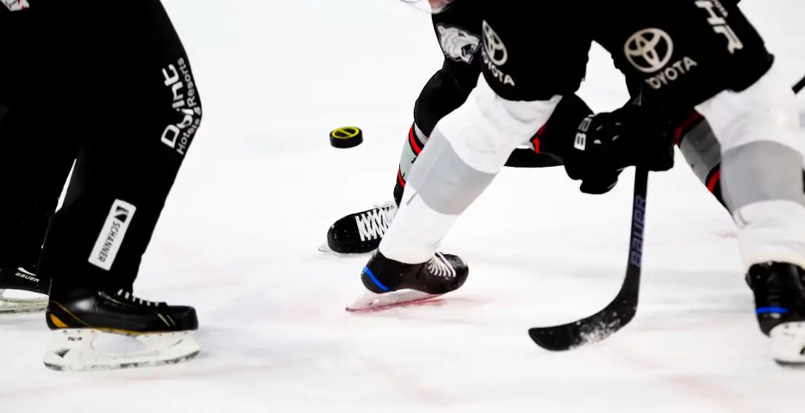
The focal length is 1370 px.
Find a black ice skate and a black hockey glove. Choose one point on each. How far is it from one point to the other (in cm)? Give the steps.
Black ice skate: pixel (118, 320), depth ≈ 305.3 cm
Black hockey glove: pixel (615, 146), depth ≈ 286.1 cm
Offset in the image plane ≈ 114.4 cm
Depth offset = 305.3 − 286.1 = 19.2 cm
Straight-line distance = √(offset in the image plane² + depth offset²) = √(114.4² + 19.2²) = 116.0 cm
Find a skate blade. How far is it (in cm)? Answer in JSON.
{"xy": [95, 359], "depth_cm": 304.8}
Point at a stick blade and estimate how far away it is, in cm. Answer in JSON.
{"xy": [585, 328], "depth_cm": 294.6}
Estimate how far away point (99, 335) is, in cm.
309.8
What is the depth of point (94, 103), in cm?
302.5
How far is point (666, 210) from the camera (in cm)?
399.0
